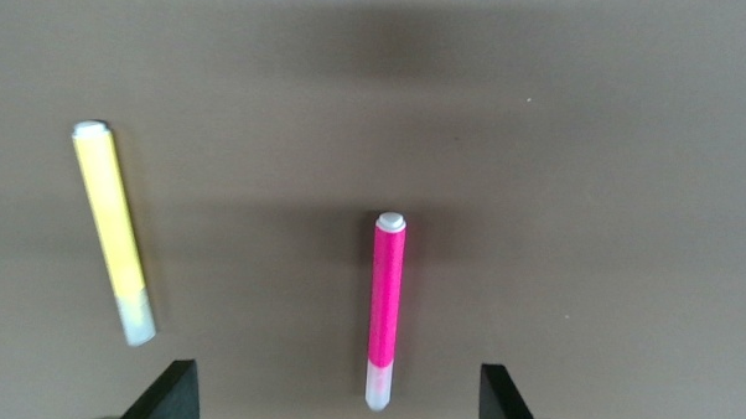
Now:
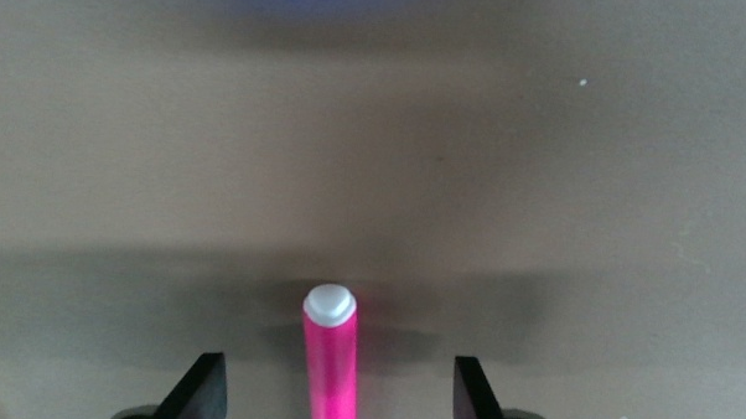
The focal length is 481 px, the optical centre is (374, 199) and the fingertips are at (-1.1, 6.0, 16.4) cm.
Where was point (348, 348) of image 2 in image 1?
[400, 249]
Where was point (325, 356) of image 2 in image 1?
[386, 254]
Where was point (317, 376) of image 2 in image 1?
[380, 268]
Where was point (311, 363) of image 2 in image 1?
[376, 260]
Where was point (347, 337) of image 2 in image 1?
[400, 243]
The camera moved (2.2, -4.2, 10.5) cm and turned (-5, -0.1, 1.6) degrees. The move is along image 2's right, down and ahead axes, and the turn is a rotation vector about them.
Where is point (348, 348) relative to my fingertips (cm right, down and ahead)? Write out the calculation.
In image 1: (400, 249)
Lens distortion: small
Corrected for the turn = (400, 249) rotated by (5, 0.1, -1.6) degrees = (402, 206)
Disparity in y = 206 - 348 = -142 px
Pixels from centre = 206 - 199 = 7 px
Depth = (focal length * move down - pixels from centre * move ahead) / disparity = (481 * (-4.2) - 7 * 10.5) / (-142) = (-2020.2 - 73.5) / (-142) = -2093.7 / (-142) = 14.7 cm
Right of the camera = (x - centre x) * depth / focal length = (348 - 374) * 14.7 / 481 = -0.8 cm
Down from the camera = (y - centre y) * depth / focal length = (348 - 199) * 14.7 / 481 = 4.6 cm
Offset = (right, down, depth) - fingertips = (-0.8, 4.6, 14.7) - (-1.1, 6.0, 16.4) = (0.3, -1.4, -1.7) cm
Would closing now pinch that exact spot? maybe
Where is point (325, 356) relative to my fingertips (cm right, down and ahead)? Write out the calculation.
In image 1: (386, 254)
Lens distortion: small
Corrected for the turn = (386, 254) rotated by (5, 0.1, -1.6) degrees = (388, 211)
Disparity in y = 211 - 356 = -145 px
Pixels from centre = 211 - 199 = 12 px
Depth = (focal length * move down - pixels from centre * move ahead) / disparity = (481 * (-4.2) - 12 * 10.5) / (-145) = (-2020.2 - 126) / (-145) = -2146.2 / (-145) = 14.8 cm
Right of the camera = (x - centre x) * depth / focal length = (325 - 374) * 14.8 / 481 = -1.5 cm
Down from the camera = (y - centre y) * depth / focal length = (356 - 199) * 14.8 / 481 = 4.8 cm
Offset = (right, down, depth) - fingertips = (-1.5, 4.8, 14.8) - (-1.1, 6.0, 16.4) = (-0.4, -1.2, -1.6) cm
Would closing now pinch that exact spot? maybe
